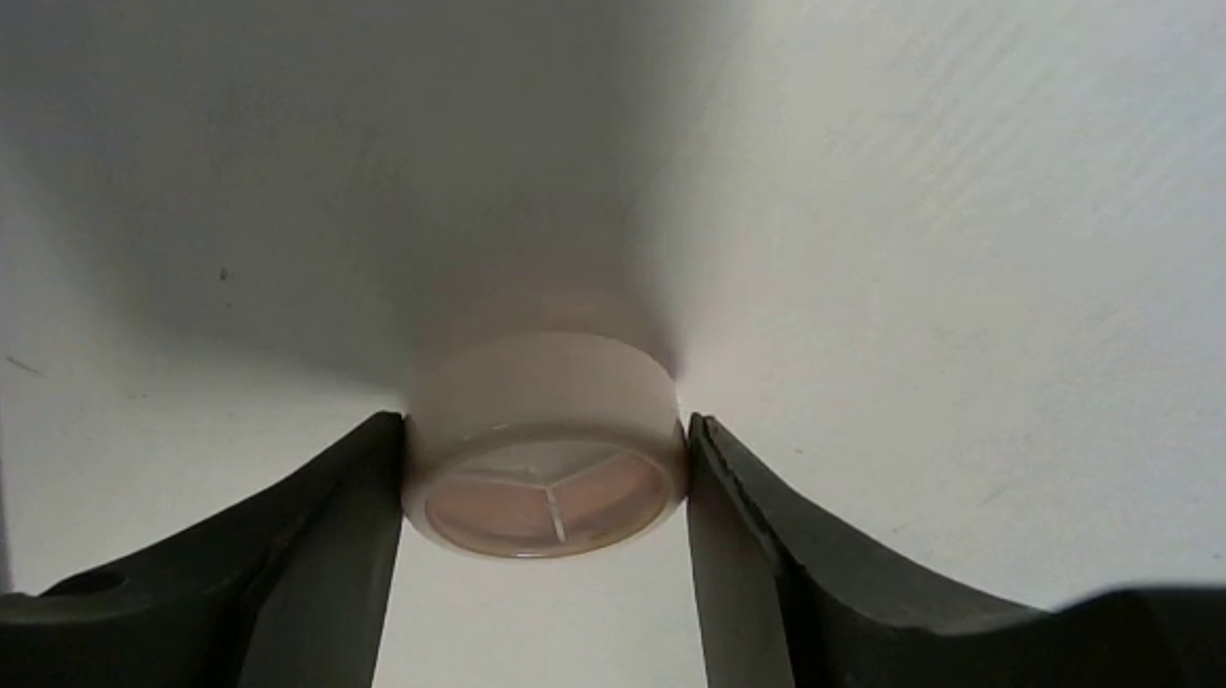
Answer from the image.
Find the depth of the round compact. Use centimetres.
13
Edge to edge, how wide is the round compact? Use centimetres.
4
